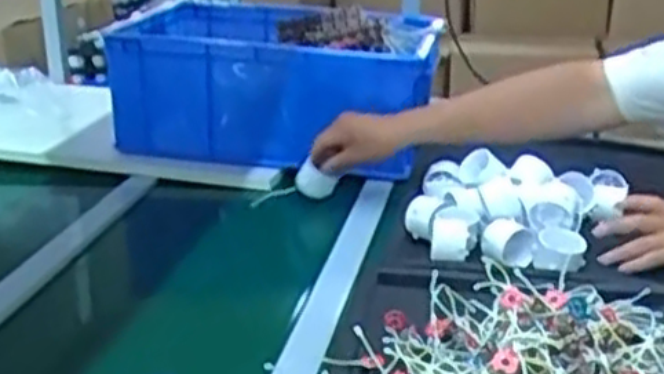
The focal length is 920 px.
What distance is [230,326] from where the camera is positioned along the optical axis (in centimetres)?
123.5

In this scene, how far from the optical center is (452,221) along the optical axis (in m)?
1.050

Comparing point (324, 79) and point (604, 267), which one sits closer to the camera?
point (604, 267)

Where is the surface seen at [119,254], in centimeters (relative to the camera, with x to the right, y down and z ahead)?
(-28.8, 9.1, 123.7)

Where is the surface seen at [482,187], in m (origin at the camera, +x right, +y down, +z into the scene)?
(0.183, 0.000, 1.117)

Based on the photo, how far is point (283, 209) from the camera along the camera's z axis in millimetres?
1255

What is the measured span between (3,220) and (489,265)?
92.8 centimetres

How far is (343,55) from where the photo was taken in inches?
55.14

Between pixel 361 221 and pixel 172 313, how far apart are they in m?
0.274

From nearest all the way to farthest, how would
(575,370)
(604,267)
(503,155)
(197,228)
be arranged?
(575,370) → (604,267) → (503,155) → (197,228)

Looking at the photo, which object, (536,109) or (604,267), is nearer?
(604,267)

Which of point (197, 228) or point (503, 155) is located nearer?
point (503, 155)

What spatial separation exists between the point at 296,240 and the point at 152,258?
0.690 ft

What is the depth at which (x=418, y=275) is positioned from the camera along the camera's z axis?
99.2 cm

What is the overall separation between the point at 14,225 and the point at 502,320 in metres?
1.069

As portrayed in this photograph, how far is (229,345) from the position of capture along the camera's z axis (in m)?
1.245

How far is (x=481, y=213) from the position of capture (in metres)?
1.074

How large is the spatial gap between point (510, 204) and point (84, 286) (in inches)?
22.36

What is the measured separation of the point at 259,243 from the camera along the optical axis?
1224mm

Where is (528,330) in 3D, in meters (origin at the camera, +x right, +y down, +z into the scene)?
(0.170, 0.124, 0.794)

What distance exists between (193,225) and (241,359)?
0.681 ft

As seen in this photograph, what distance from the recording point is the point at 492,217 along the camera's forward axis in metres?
1.063

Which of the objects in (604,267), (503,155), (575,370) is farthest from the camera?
(503,155)
